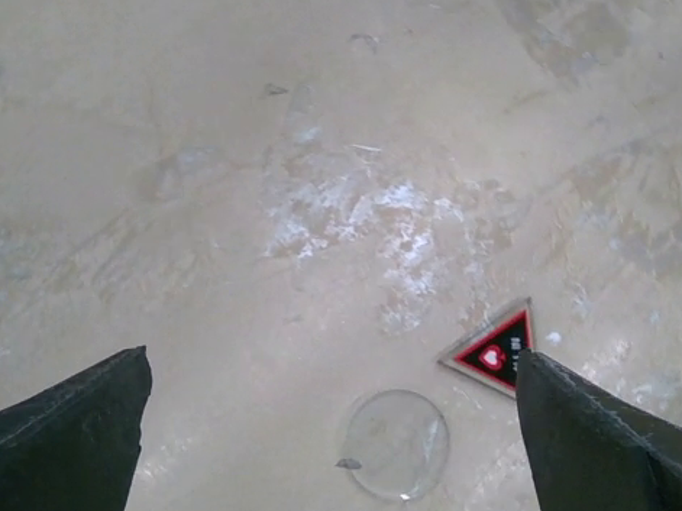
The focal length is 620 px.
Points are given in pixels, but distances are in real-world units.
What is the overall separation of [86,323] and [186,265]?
66mm

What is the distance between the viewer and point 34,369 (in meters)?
0.363

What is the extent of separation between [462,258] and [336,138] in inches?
4.40

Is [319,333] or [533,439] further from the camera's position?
[319,333]

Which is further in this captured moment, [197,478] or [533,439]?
[197,478]

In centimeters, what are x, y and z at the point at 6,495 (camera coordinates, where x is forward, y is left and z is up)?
(8.8, 4.7, -3.4)

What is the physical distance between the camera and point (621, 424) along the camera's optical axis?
0.094m

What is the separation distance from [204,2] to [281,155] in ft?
0.384

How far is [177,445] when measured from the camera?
361mm

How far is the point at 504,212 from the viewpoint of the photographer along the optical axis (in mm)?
402

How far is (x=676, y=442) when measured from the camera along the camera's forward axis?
0.288 feet

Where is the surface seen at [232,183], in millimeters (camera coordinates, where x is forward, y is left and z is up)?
(392, 67, 45)

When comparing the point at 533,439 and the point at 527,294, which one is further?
the point at 527,294

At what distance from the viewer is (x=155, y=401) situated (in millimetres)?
364

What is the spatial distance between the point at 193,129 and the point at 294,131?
0.064 metres

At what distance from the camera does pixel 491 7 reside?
42.9cm

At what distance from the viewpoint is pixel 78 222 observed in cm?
38.0
